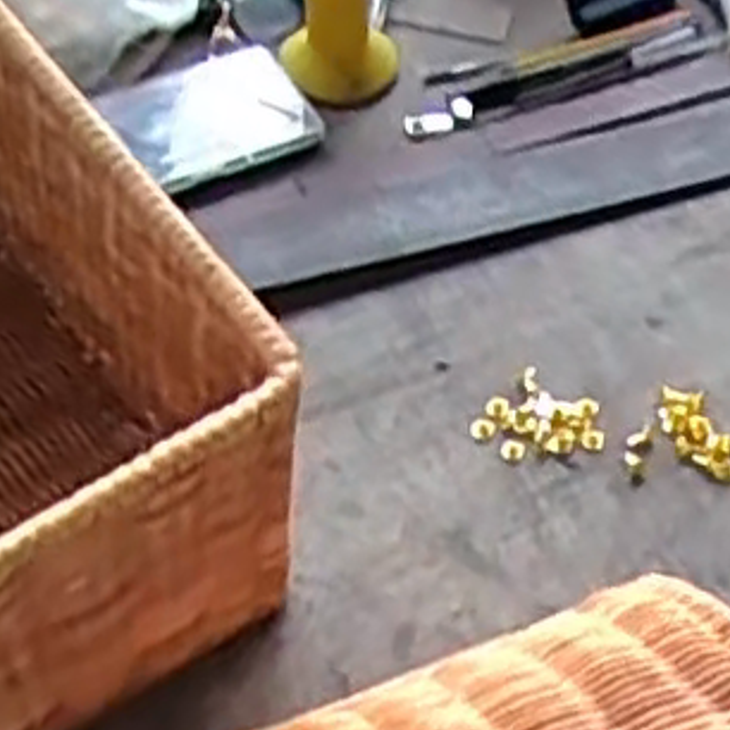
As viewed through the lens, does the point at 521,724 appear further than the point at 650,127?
No

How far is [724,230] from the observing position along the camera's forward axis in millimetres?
735

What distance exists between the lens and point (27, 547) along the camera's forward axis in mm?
443

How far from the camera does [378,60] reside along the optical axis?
812mm

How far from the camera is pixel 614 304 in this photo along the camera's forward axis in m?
0.70

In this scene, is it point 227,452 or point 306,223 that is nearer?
point 227,452

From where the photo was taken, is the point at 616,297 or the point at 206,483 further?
the point at 616,297

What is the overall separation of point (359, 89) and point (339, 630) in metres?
0.32

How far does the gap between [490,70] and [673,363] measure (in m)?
0.22

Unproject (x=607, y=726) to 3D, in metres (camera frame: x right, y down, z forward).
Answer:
(0.077, 0.115, 0.490)

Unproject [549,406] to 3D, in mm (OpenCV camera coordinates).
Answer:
(81, 18, 667)

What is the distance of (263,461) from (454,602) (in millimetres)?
135

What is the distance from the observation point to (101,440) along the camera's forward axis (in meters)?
0.65

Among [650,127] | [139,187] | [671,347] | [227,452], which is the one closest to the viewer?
[227,452]

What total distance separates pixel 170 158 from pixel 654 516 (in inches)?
12.38

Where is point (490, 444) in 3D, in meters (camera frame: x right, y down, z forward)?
(0.054, 0.034, 0.660)

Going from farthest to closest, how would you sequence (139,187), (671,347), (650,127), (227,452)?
(650,127)
(671,347)
(139,187)
(227,452)

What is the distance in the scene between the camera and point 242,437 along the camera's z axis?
0.48 metres

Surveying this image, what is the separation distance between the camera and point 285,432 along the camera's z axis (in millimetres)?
500

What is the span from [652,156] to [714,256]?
71mm

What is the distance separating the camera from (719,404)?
0.67 meters

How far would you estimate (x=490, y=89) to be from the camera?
80.1 centimetres

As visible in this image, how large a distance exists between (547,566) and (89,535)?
22.4cm
